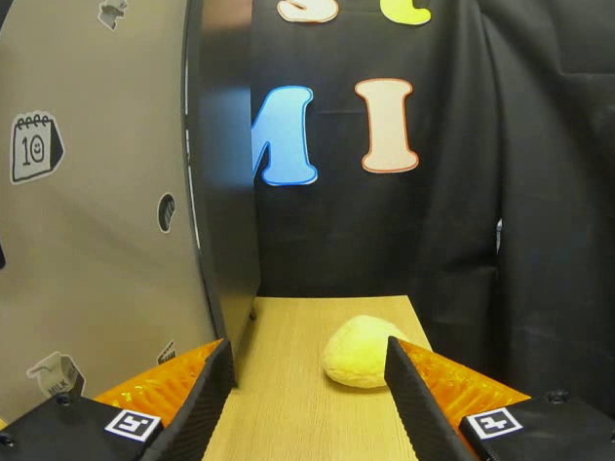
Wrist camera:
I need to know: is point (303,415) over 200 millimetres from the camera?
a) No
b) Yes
b

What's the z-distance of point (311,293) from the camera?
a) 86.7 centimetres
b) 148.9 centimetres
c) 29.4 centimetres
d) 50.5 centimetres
a

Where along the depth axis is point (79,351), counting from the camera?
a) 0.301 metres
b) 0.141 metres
b

